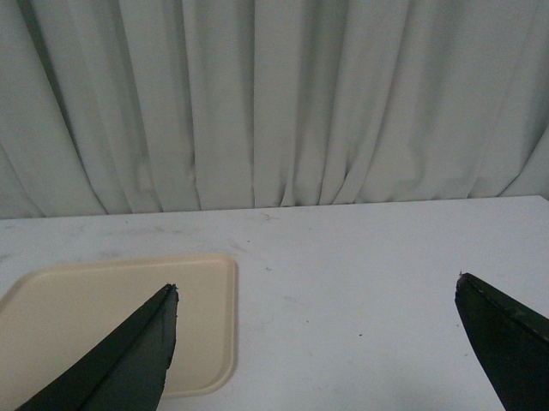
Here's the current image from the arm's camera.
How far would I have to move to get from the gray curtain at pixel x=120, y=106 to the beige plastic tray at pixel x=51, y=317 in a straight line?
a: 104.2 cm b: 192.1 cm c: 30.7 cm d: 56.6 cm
c
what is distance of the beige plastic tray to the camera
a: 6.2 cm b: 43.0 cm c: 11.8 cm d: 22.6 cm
b
